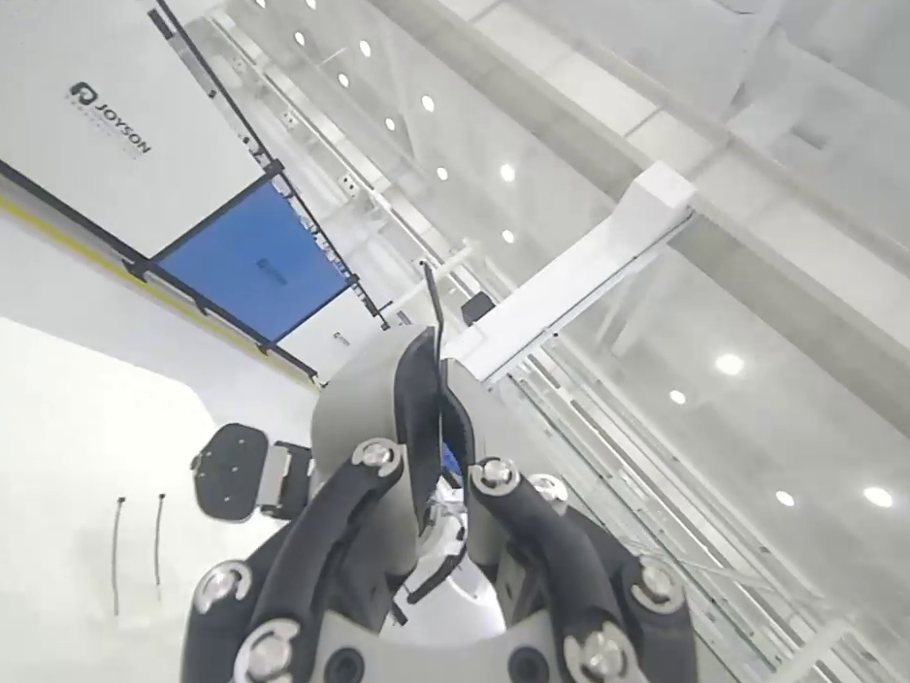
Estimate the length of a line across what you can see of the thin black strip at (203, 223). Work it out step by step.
Actual size ≈ 87.9 cm
Edges: (155, 262), (280, 164)
Apparent size = √((280 - 155)² + (262 - 164)²) = 159 px
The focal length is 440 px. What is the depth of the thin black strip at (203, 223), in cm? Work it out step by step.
Distance = focal length × actual size / apparent size = 440 × 87.9 / 159 = 243.2 cm
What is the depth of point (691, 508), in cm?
485.2
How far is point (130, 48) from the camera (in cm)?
169.3
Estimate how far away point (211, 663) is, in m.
0.064
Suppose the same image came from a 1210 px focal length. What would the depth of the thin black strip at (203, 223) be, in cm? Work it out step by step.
Distance = focal length × actual size / apparent size = 1210 × 87.9 / 159 = 668.9 cm
